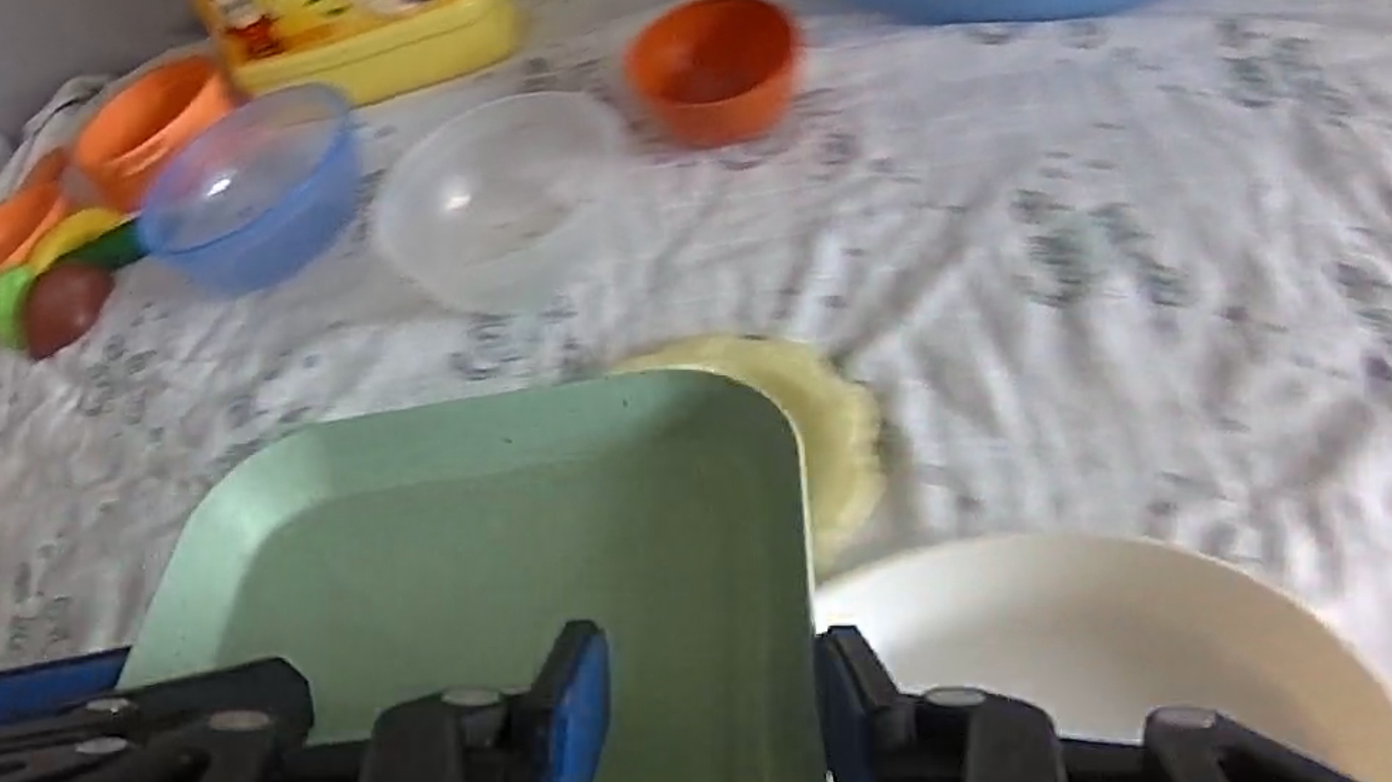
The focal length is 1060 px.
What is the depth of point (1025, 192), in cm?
34.0
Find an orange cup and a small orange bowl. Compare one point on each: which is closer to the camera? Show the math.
Orange cup: pixel (182, 86), depth ≈ 51.6 cm
Small orange bowl: pixel (711, 67), depth ≈ 40.5 cm
Depths: 40.5 < 51.6
Answer: small orange bowl
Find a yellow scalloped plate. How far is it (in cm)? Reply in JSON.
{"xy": [838, 425], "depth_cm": 29.4}
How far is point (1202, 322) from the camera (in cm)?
28.9
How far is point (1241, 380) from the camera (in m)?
0.273
